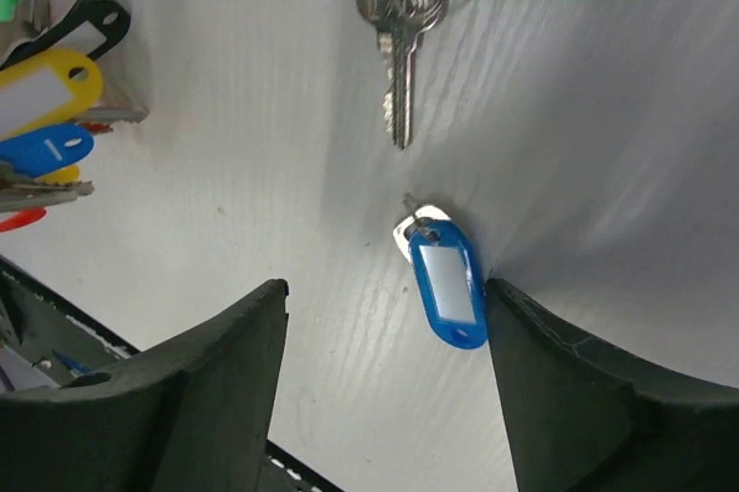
Does a 0.7 inches forward stroke of the gripper leave the fingertips short of the green-tagged key at pixel (396, 46)? Reply YES or NO. YES
Considering only the vertical axis of the image, is the green-tagged key at pixel (396, 46) down or up from the blue-tagged key at pixel (445, 288)? up
Lateral avoidance of the blue-tagged key at pixel (445, 288): which direction should the gripper move? left
